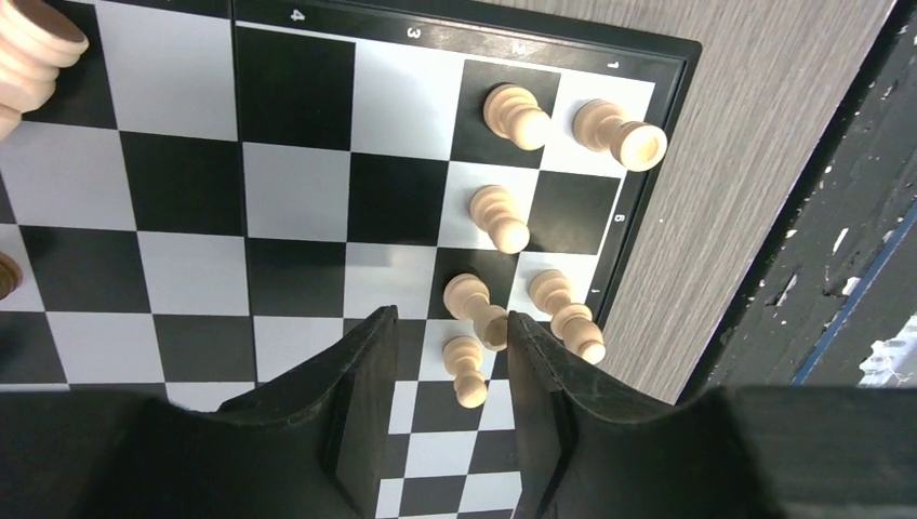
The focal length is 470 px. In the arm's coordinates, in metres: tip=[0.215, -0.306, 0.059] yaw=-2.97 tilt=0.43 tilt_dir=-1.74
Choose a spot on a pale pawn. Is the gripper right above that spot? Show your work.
Pale pawn: at (491, 208)
Going straight down, the gripper lands at: (438, 276)
Offset right in the image ≈ 0.016 m
Offset up in the image ≈ 0.030 m
Image right, in the arm's axes = (cos(yaw), sin(yaw)) = (cos(-2.97), sin(-2.97)) = (-0.985, -0.171)
Image up, in the arm's axes = (-sin(yaw), cos(yaw)) = (0.171, -0.985)
Move = offset right * image right + offset up * image up = 0.016 * (-0.985, -0.171) + 0.030 * (0.171, -0.985) = (-0.011, -0.032) m
Target = tip + move = (0.215, -0.306) + (-0.011, -0.032) = (0.204, -0.338) m
Length of the move = sqrt((-0.011)^2 + (-0.032)^2) = 0.034 m
Lined up (within 0.02 m)? 0.034 >= 0.02, so no
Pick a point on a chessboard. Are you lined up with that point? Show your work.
Chessboard: at (256, 154)
Going straight down, the gripper lands at: (438, 276)
Offset right in the image ≈ -0.056 m
Offset up in the image ≈ 0.048 m
Image right, in the arm's axes = (cos(yaw), sin(yaw)) = (cos(-2.97), sin(-2.97)) = (-0.985, -0.171)
Image up, in the arm's axes = (-sin(yaw), cos(yaw)) = (0.171, -0.985)
Move = offset right * image right + offset up * image up = -0.056 * (-0.985, -0.171) + 0.048 * (0.171, -0.985) = (0.063, -0.038) m
Target = tip + move = (0.215, -0.306) + (0.063, -0.038) = (0.278, -0.344) m
Length of the move = sqrt(0.063^2 + (-0.038)^2) = 0.074 m
Lined up (within 0.02 m)? 0.074 >= 0.02, so no
